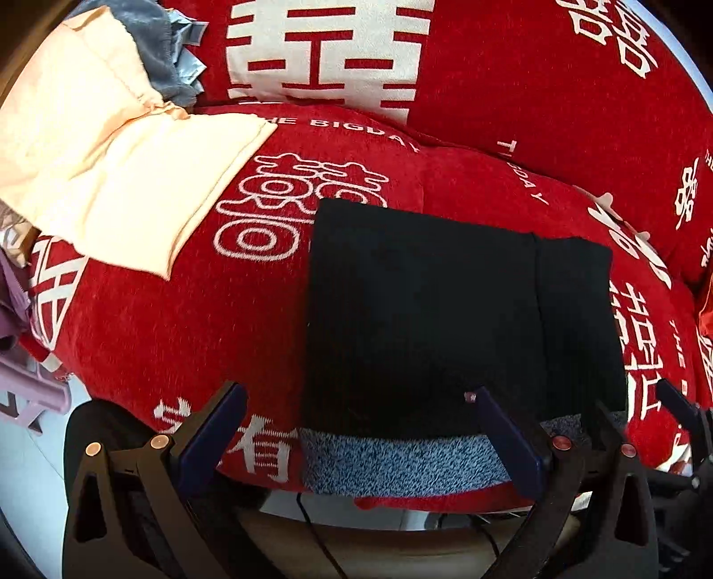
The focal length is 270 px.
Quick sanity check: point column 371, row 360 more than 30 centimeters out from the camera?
no
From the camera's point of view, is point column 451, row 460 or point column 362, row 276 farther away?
point column 362, row 276
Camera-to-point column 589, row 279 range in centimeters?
16.7 centimeters
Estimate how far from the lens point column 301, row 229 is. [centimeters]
24.5 centimeters
